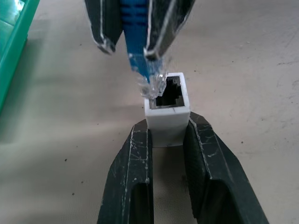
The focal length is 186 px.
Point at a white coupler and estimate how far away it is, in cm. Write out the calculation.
Position in the image: (167, 109)
Opposite edges: (145, 112), (190, 107)
Apparent size = sqrt((190 - 145)^2 + (112 - 107)^2) = 45 px
Actual size: about 1.8 cm
Distance from the camera = focal length * actual size / apparent size = 186 * 1.8 / 45 = 7.4 cm
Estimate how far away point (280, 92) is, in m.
0.11
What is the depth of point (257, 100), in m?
0.11
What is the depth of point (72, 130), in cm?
11.0
